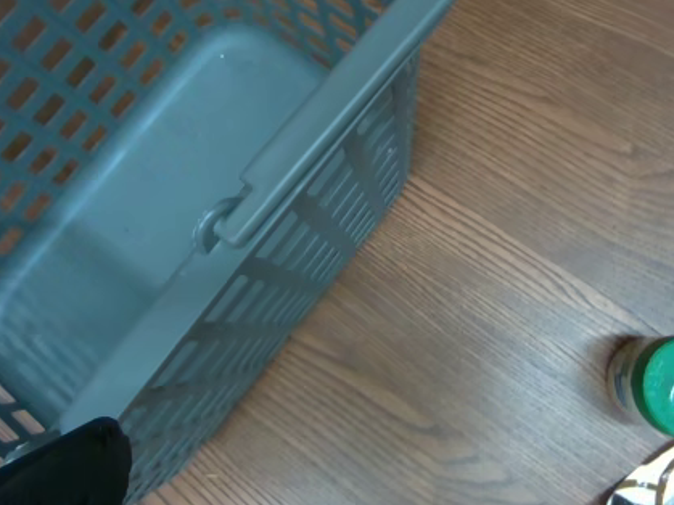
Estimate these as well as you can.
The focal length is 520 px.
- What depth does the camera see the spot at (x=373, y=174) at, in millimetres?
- The camera is 323 millimetres from the spot at (x=373, y=174).
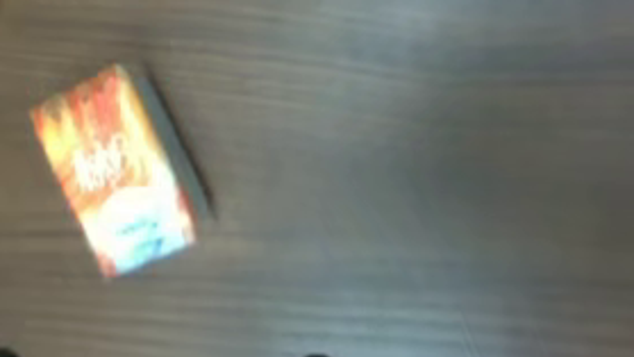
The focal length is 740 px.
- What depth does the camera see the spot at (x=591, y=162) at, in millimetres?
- The camera is 292 millimetres from the spot at (x=591, y=162).
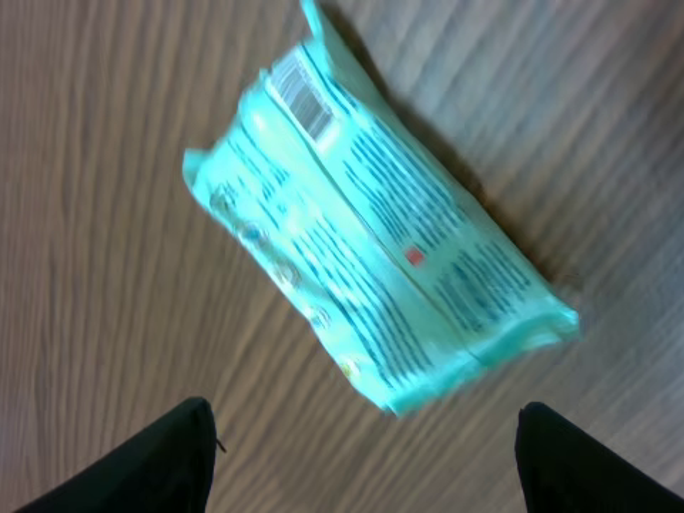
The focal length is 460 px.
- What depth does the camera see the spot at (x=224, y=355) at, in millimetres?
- The camera is 225 millimetres from the spot at (x=224, y=355).
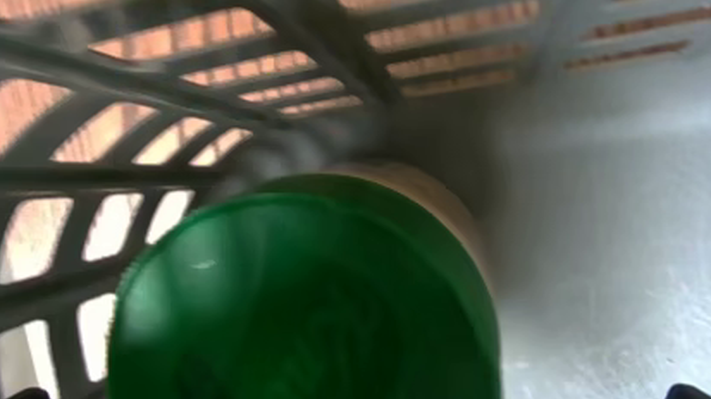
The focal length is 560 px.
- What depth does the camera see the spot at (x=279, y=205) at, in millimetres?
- The camera is 82 millimetres from the spot at (x=279, y=205).
